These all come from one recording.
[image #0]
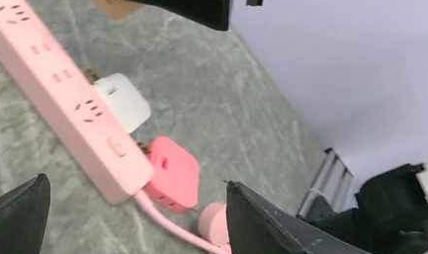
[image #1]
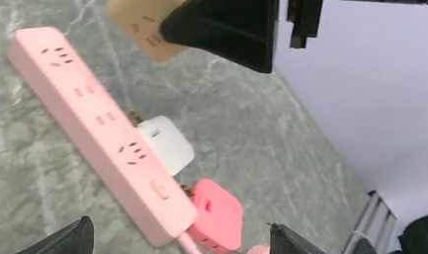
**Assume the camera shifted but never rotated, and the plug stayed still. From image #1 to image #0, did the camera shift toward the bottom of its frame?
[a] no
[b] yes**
b

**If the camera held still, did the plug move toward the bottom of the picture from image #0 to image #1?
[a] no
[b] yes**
b

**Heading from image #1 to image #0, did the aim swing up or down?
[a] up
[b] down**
b

